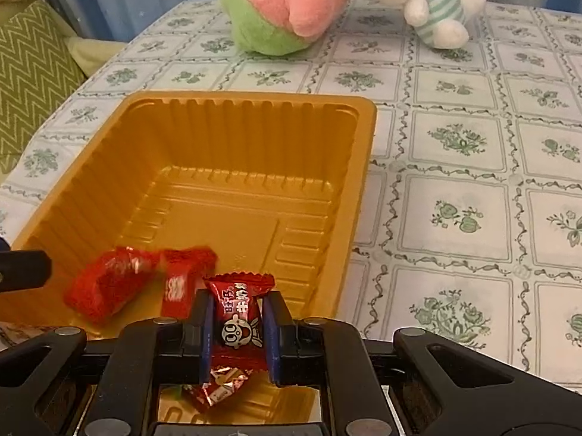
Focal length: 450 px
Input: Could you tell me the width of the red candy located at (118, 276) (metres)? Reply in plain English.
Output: 0.036 m, roughly.
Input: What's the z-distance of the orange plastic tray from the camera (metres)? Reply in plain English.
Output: About 0.372 m from the camera.
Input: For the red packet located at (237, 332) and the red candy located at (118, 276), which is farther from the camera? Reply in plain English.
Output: It's the red candy.
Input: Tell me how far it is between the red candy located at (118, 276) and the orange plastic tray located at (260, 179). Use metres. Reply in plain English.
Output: About 0.148 m.
